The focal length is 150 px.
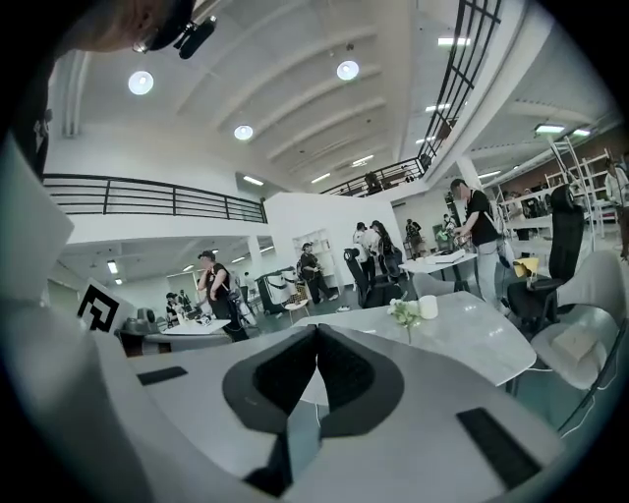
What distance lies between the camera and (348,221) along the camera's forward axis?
13.413 feet

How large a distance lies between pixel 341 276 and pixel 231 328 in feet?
10.339

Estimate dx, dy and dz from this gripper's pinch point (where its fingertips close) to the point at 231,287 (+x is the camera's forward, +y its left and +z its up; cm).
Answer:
(171.2, 116.4, -41.2)

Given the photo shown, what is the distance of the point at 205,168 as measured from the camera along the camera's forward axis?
3404 millimetres

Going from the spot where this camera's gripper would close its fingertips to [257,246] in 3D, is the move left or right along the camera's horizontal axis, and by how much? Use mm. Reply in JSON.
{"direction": "left", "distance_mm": 1914}

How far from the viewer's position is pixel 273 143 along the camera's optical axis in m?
5.093

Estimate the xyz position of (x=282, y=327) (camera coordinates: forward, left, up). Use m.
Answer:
(2.758, 0.710, -1.502)

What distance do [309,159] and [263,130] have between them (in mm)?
2808

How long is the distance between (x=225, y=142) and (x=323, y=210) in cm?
433.6

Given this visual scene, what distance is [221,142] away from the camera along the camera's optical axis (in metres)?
3.859

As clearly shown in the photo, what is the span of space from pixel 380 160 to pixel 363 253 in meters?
7.254

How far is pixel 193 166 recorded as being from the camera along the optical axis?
9.928 ft

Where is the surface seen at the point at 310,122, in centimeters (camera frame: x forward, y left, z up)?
(444.6, 28.9, 486.7)

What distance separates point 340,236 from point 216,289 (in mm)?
3313

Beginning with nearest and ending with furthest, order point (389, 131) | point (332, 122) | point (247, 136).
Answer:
point (247, 136) → point (332, 122) → point (389, 131)

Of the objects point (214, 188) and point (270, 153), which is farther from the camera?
point (270, 153)

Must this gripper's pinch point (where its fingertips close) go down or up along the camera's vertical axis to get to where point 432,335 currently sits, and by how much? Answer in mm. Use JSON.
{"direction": "down", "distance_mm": 281}

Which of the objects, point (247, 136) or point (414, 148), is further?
point (414, 148)

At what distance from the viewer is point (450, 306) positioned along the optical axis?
0.583 meters

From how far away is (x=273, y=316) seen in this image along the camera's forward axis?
3492 millimetres

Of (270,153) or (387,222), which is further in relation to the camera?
(270,153)

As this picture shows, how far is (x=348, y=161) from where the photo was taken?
24.441 feet

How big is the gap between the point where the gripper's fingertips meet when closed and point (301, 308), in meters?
3.704

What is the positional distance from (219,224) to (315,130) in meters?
4.969

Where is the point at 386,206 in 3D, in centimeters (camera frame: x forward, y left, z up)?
(374.4, -188.3, 127.0)

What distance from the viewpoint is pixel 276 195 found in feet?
16.017

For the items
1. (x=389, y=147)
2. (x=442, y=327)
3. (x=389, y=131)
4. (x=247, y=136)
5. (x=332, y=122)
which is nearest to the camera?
(x=442, y=327)
